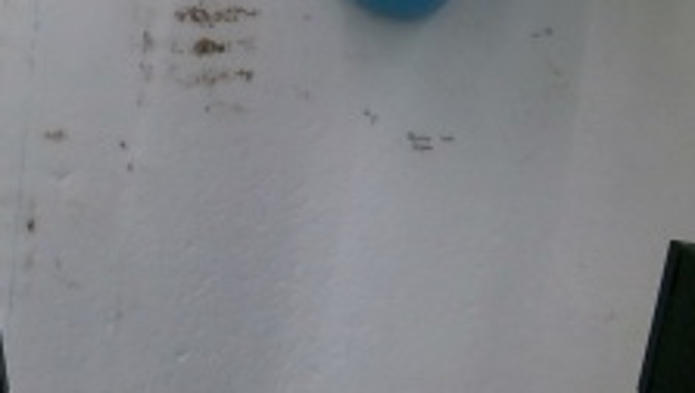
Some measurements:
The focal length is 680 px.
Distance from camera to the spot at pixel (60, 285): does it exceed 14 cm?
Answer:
Yes
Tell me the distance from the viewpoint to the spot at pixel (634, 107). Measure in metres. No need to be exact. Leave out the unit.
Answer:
0.26
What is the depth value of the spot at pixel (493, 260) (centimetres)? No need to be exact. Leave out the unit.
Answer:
24
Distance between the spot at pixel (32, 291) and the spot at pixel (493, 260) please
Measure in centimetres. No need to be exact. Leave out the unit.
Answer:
16
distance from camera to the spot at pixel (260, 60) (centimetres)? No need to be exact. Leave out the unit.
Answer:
24
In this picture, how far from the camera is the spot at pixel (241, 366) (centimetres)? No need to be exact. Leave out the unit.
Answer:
23
